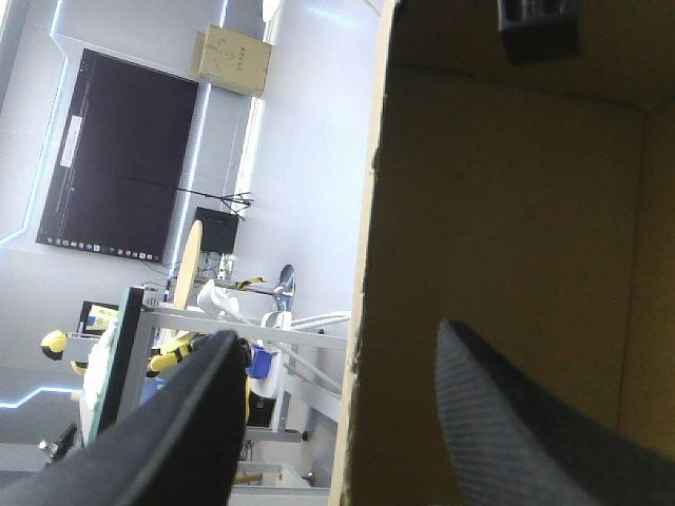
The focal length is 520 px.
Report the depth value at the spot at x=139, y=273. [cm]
About 503.1 cm.
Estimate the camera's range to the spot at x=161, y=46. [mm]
About 5365 mm.
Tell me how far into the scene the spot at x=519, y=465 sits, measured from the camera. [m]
About 0.072 m.
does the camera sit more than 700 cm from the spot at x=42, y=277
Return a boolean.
False
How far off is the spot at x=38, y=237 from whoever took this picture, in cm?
About 480.5 cm.
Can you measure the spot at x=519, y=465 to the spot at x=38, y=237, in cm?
About 545.8 cm.
